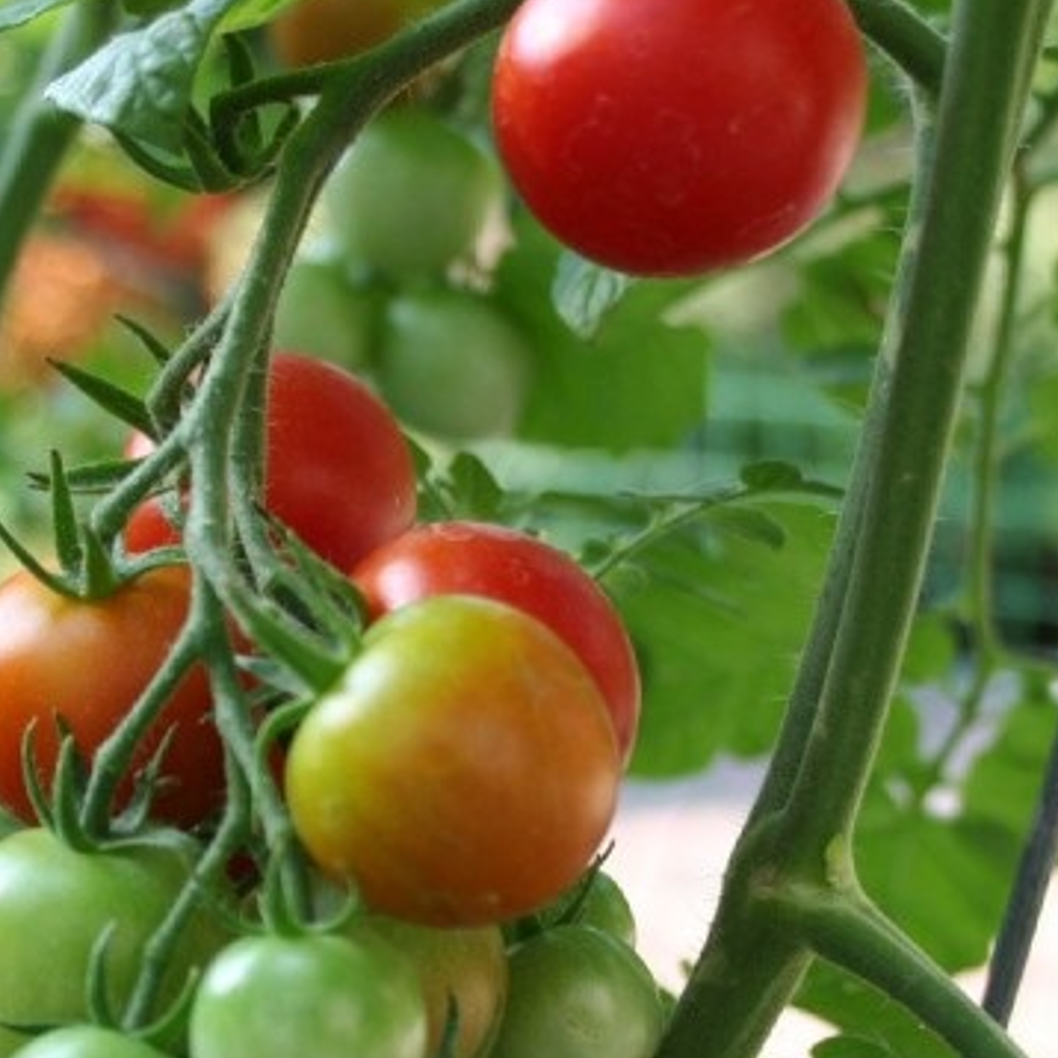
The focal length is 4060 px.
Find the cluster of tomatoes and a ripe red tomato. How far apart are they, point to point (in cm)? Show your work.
Cluster of tomatoes: at (400, 870), depth ≈ 31.9 cm
Ripe red tomato: at (681, 96), depth ≈ 33.4 cm
Difference across the image ≈ 6.7 cm
Depth difference = 33.4 - 31.9 = 1.5 cm
Straight-line distance = √(difference across the image² + depth difference²) = √(6.7² + 1.5²) = 6.9 cm
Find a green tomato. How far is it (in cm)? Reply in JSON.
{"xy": [48, 932], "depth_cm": 33.5}
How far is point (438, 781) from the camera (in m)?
0.314
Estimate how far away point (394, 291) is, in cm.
48.8
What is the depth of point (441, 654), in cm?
31.9
